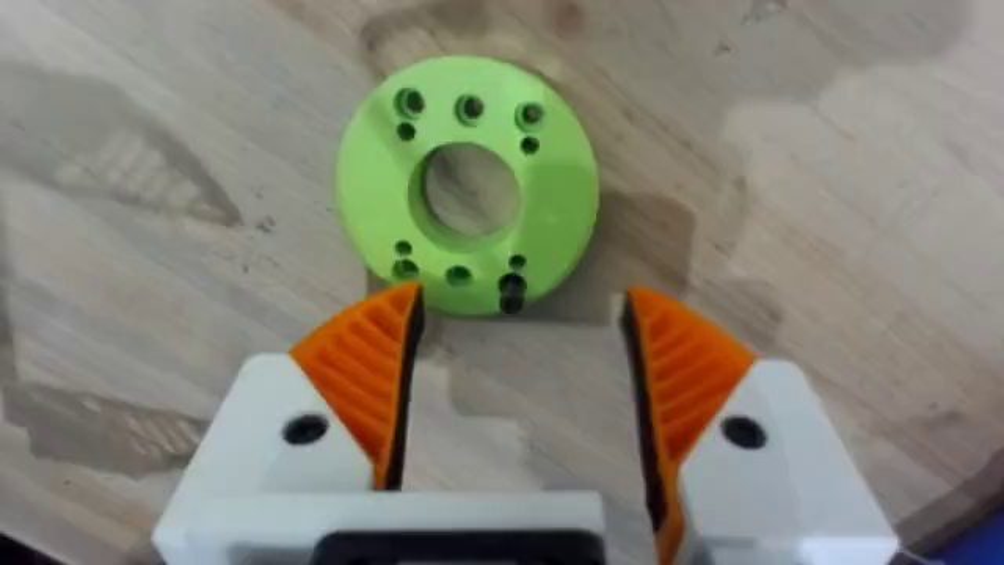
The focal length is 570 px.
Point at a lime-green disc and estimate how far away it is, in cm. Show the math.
Location: (458, 99)
Edges: (336, 185), (596, 185)
Size in pixels = 596 - 336 = 260 px
True size ≈ 8.7 cm
Distance = focal length × true size / size in pixels = 570 × 8.7 / 260 = 19.1 cm
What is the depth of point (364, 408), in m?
0.131
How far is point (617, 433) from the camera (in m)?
0.249
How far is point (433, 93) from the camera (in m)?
0.181
